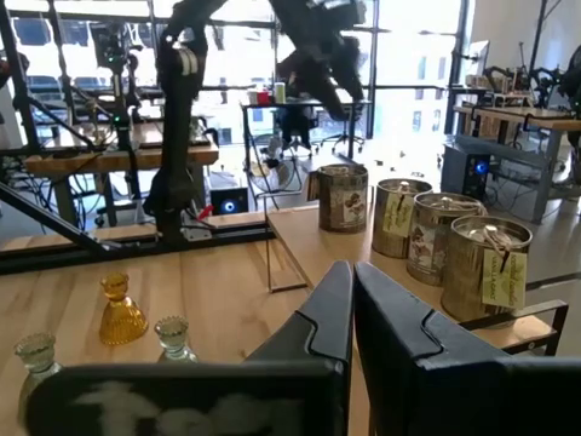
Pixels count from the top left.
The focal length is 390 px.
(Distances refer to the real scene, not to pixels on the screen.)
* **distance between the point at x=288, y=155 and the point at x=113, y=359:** 12 feet.
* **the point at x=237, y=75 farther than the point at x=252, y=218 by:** 11 feet.
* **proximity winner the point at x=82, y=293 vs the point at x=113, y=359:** The point at x=113, y=359.
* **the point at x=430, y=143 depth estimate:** 15 feet.
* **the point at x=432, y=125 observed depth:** 16 feet.
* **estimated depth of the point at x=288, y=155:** 13 feet.
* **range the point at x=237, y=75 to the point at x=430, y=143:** 8 feet.
